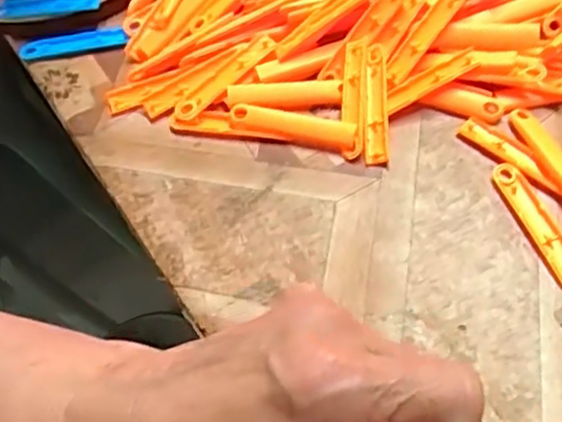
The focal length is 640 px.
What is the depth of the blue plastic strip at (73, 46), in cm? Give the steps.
Opposite edges: (19, 53), (126, 35)
Real size: about 7.1 cm
Apparent size = sqrt((126 - 19)^2 + (53 - 35)^2) = 109 px
Distance = focal length * real size / apparent size = 640 * 7.1 / 109 = 41.7 cm
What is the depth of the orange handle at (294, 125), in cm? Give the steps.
Opposite edges: (229, 114), (357, 140)
Real size: about 7.7 cm
Apparent size = sqrt((357 - 229)^2 + (140 - 114)^2) = 131 px
Distance = focal length * real size / apparent size = 640 * 7.7 / 131 = 37.6 cm
